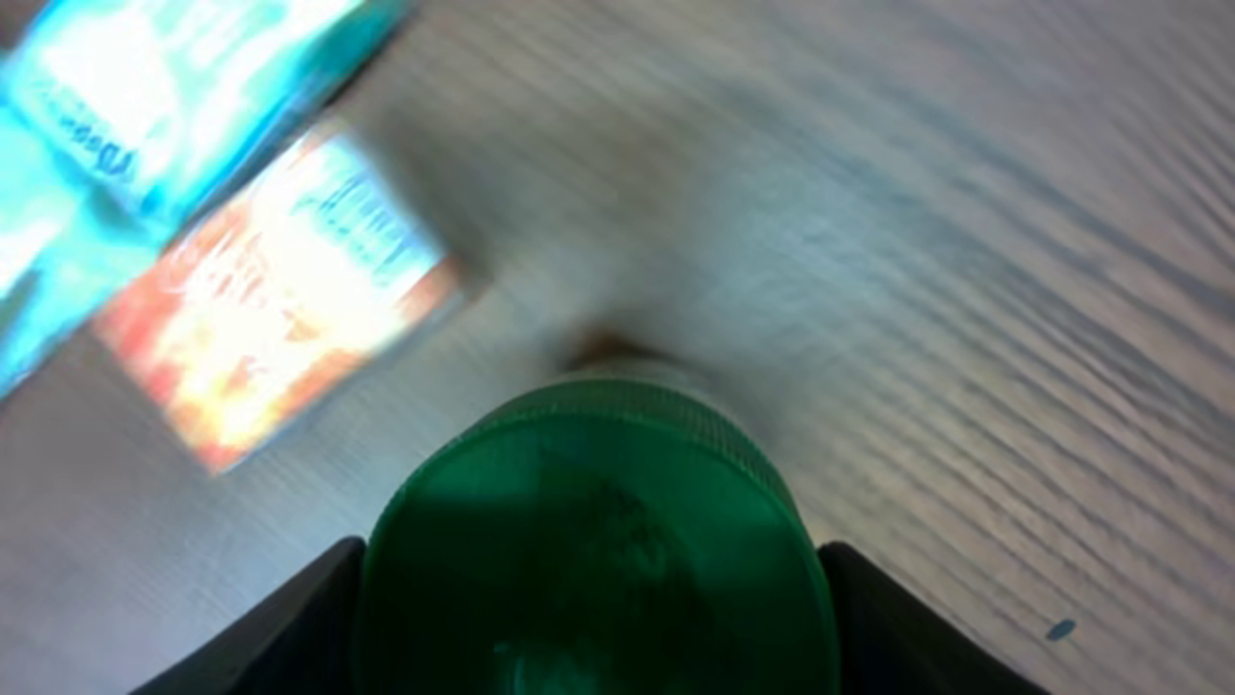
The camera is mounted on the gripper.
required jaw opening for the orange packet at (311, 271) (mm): 46
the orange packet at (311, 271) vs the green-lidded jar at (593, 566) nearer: green-lidded jar
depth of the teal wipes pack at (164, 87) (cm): 13.5
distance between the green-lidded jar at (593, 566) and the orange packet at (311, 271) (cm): 9.7
